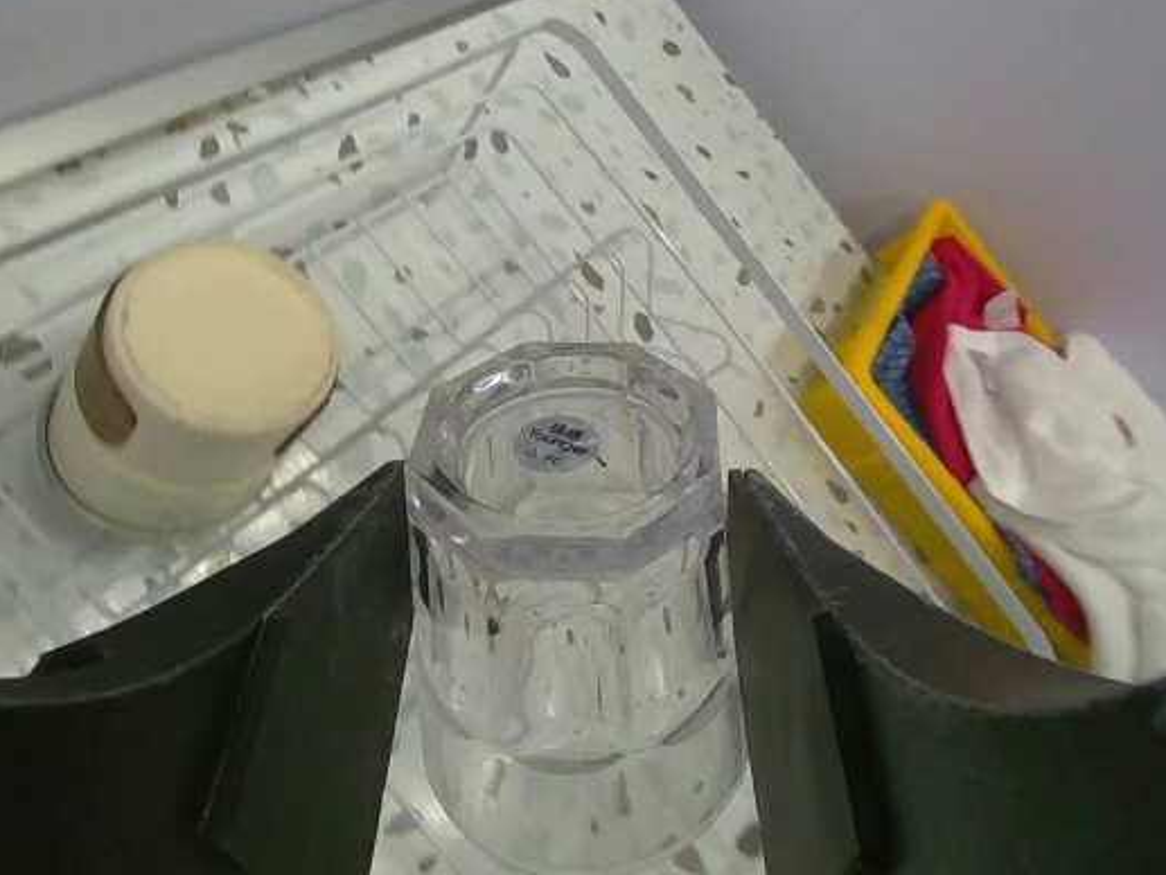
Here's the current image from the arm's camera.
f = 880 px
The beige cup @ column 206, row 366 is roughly 6.2 centimeters across.
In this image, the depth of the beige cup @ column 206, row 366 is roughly 24.4 centimeters.
